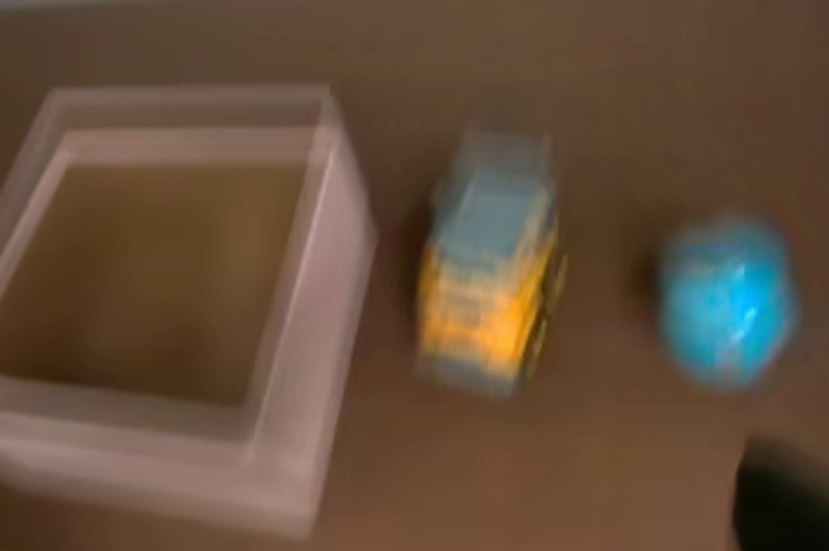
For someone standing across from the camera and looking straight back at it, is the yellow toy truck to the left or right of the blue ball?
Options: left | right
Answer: right
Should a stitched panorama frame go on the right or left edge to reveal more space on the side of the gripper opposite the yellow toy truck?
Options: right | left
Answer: left
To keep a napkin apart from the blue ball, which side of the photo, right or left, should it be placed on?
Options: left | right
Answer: left
